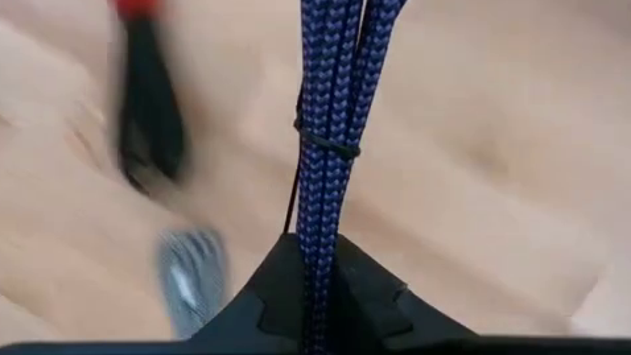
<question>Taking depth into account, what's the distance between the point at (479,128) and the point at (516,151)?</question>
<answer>2.1 cm.</answer>
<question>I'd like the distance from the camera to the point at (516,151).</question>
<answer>21.7 cm.</answer>
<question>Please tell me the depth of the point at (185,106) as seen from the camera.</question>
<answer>22.0 cm.</answer>
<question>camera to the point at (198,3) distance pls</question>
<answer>21.5 cm.</answer>
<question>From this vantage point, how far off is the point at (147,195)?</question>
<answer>22.4 cm.</answer>
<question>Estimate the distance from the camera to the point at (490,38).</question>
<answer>21.3 cm.</answer>
